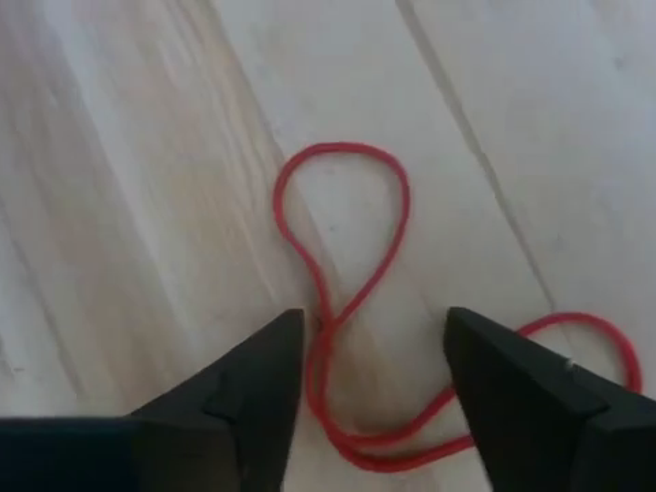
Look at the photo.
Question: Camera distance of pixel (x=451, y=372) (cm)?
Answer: 10.4

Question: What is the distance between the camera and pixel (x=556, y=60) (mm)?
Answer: 106

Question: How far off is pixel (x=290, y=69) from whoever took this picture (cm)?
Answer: 11.5

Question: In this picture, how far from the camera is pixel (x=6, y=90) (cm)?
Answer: 12.6

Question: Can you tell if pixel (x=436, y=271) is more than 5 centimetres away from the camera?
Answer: yes

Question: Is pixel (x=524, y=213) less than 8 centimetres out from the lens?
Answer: no

